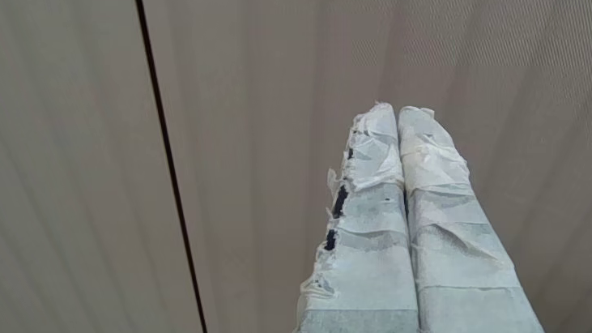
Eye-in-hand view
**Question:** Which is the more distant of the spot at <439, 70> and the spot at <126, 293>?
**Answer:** the spot at <126, 293>

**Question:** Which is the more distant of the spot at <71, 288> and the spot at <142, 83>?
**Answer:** the spot at <71, 288>

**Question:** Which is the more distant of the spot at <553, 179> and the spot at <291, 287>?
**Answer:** the spot at <291, 287>

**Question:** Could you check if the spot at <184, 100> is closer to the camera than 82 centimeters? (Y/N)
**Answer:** Y

